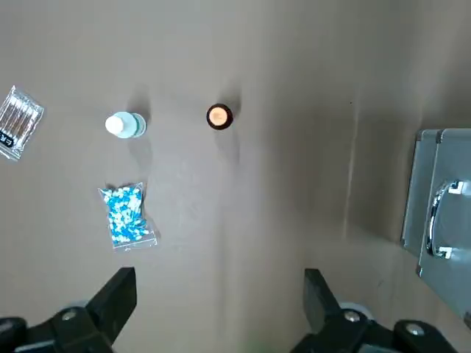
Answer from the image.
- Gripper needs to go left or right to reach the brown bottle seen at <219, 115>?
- Left.
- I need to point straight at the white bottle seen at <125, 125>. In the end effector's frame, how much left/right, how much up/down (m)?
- The sideways and vertical offset from the gripper's axis to the white bottle seen at <125, 125> is 0.181m to the left and 0.101m up.
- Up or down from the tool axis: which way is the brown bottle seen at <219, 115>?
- In the gripper's frame, the vertical direction toward the brown bottle seen at <219, 115> is up.
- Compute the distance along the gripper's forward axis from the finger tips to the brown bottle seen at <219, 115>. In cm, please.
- That'd be 32.0cm.
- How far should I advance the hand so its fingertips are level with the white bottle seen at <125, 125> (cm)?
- 32.6cm ahead.
